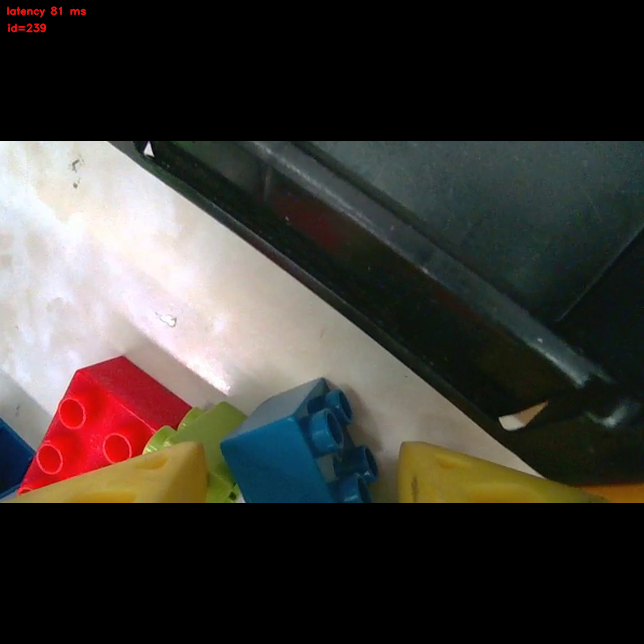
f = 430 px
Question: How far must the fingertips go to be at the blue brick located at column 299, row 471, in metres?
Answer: 0.005

